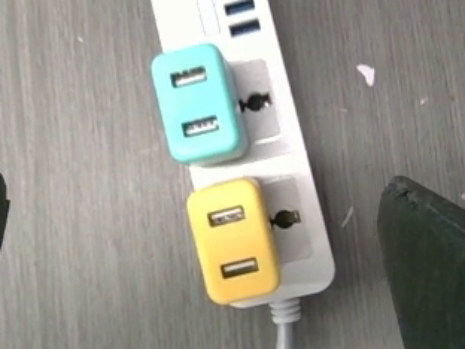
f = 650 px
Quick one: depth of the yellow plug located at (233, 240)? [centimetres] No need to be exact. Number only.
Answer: 22
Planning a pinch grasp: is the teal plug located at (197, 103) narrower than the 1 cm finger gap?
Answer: no
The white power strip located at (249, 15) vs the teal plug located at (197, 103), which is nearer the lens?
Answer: teal plug
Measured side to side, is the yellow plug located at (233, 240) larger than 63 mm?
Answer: no
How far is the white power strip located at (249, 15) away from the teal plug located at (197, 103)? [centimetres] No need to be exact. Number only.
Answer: 6
